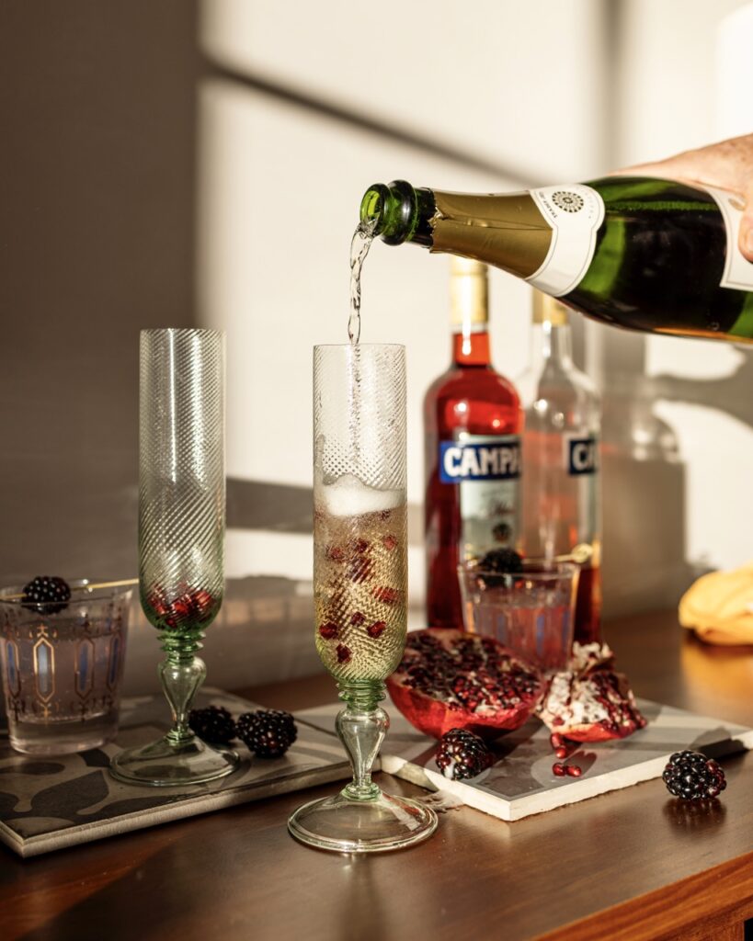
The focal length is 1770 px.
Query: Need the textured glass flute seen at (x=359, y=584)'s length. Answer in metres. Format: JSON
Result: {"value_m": 0.244}
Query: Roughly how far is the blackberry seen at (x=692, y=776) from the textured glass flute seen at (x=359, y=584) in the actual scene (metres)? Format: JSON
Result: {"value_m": 0.203}
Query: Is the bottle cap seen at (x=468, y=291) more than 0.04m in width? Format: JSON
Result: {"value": false}
